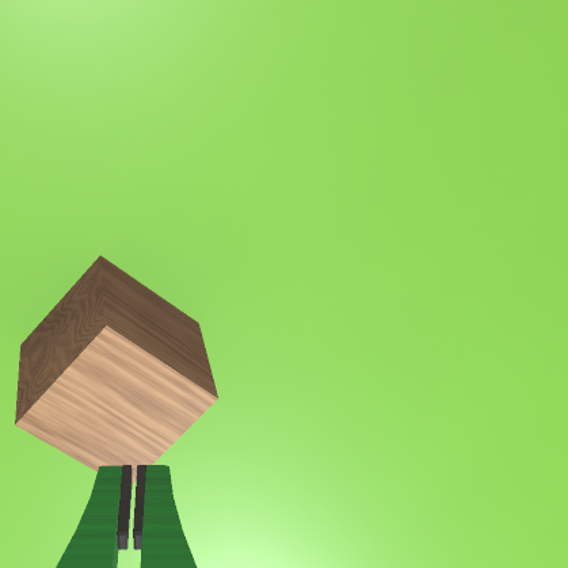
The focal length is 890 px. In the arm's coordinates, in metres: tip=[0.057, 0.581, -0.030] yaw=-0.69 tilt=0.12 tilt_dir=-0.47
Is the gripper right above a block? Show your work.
Block: pixel (113, 373)
Spot straight below the gripper: (121, 351)
Gap right in the image: about -0.003 m
Gap up in the image: about -0.006 m
Image right, in the arm's axes = (cos(yaw), sin(yaw)) = (cos(-0.69), sin(-0.69)) = (0.771, -0.637)
Image up, in the arm's axes = (-sin(yaw), cos(yaw)) = (0.637, 0.771)
Move = gap right * image right + gap up * image up = -0.003 * (0.771, -0.637) + (-0.006) * (0.637, 0.771) = (-0.006, -0.003) m
Target = tip + move = (0.057, 0.581) + (-0.006, -0.003) = (0.051, 0.578) m
Length of the move = sqrt((-0.006)^2 + (-0.003)^2) = 0.007 m
Lined up (within 0.02 m)? 0.007 < 0.02, so yes
